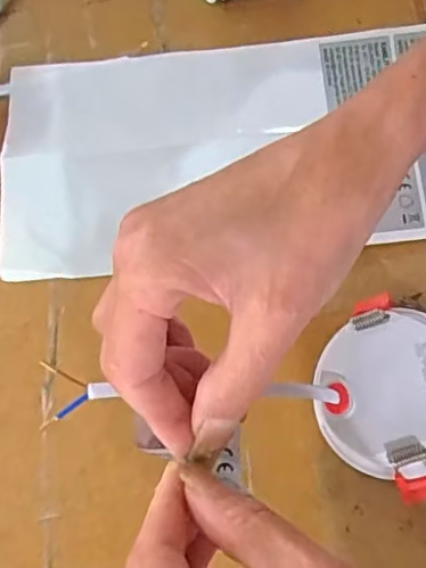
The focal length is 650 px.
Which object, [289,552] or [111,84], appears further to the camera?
[111,84]

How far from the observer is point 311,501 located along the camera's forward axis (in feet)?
0.935

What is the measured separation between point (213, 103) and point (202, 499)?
0.216 metres

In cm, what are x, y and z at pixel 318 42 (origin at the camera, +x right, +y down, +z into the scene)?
(6.0, -13.7, 35.7)

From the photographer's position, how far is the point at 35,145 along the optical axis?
35.2 cm

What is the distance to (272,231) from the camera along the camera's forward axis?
19.5cm

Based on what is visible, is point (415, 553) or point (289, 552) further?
point (415, 553)

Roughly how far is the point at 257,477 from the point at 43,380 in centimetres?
10.9

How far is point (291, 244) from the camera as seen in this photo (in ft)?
0.642

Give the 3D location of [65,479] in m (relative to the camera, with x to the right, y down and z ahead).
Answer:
(-0.062, 0.084, 0.305)

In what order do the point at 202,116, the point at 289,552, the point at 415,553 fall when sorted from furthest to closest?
the point at 202,116 → the point at 415,553 → the point at 289,552

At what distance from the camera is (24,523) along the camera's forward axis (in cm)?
30.1

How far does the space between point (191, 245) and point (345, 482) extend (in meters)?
0.146

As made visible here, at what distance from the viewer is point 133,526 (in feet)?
0.960

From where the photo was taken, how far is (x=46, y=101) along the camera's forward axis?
0.363 m

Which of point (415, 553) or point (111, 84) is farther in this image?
point (111, 84)

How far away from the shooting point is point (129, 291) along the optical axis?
203 millimetres

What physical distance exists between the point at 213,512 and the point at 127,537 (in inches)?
3.99

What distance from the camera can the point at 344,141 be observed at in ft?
0.665

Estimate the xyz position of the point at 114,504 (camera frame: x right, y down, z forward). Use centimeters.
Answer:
(-4.0, 9.4, 29.8)

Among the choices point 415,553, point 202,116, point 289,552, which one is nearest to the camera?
point 289,552

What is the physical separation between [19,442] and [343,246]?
18.8cm
